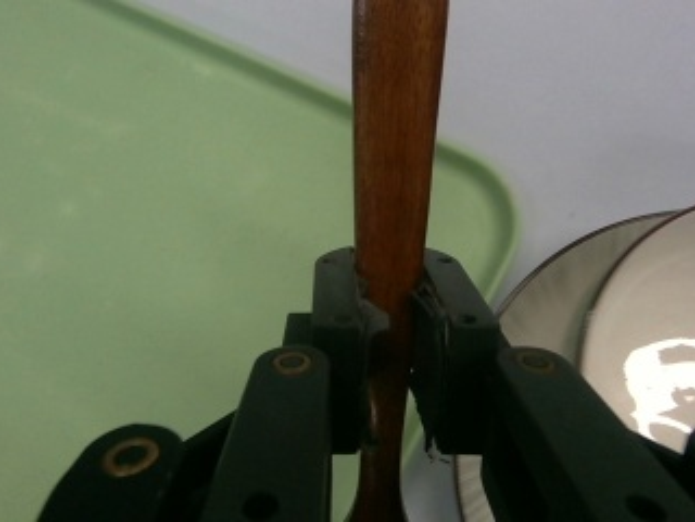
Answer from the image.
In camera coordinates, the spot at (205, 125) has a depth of 238mm.
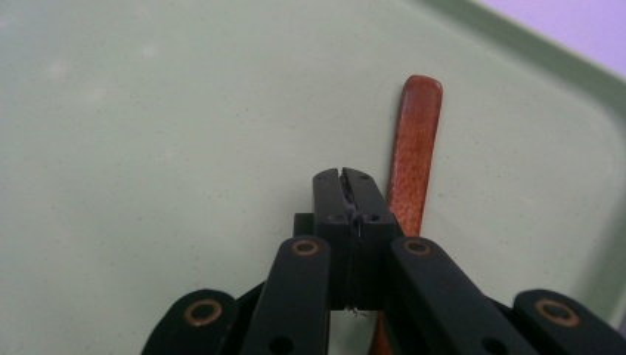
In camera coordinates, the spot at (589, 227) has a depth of 116mm.
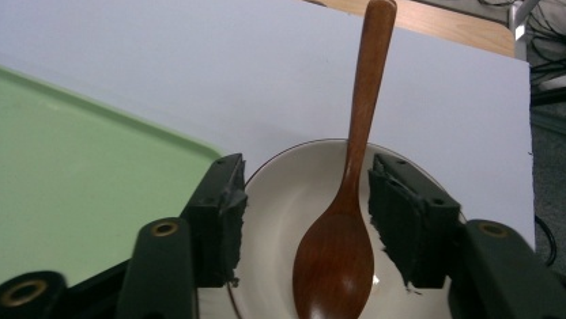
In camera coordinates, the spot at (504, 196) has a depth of 229mm.
